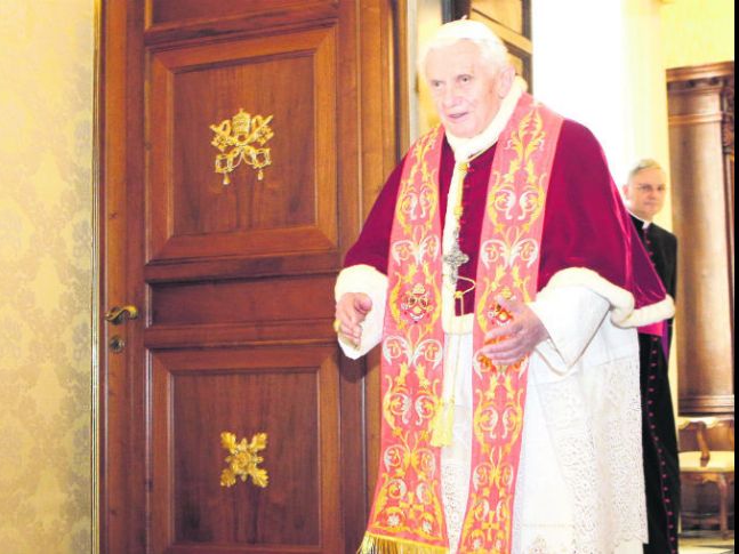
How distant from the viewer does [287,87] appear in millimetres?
3798

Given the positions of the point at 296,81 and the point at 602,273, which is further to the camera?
the point at 296,81

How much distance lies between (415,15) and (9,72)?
4.69 ft

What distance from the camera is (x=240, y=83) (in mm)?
3877

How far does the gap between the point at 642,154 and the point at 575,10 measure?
0.60 m

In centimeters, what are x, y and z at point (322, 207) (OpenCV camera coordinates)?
(-15, -22, 370)

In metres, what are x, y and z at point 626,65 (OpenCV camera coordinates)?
(0.88, -0.72, 3.98)

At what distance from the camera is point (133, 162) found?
4.04m

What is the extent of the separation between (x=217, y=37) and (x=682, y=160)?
1.59 metres

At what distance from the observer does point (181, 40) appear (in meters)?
3.99

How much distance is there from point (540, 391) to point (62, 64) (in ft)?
7.95

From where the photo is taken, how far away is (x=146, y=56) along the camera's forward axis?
4.05 m

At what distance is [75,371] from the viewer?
13.8ft

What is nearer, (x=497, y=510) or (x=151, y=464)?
(x=497, y=510)

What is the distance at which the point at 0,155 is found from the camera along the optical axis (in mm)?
3984

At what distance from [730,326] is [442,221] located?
131 centimetres

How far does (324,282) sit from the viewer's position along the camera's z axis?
3.69 m

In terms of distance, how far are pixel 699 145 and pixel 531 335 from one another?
5.37 ft

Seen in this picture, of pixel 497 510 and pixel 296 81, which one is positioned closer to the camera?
pixel 497 510

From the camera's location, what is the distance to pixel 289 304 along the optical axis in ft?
12.3

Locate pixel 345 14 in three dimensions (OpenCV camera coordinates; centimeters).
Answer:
(-8, -84, 372)
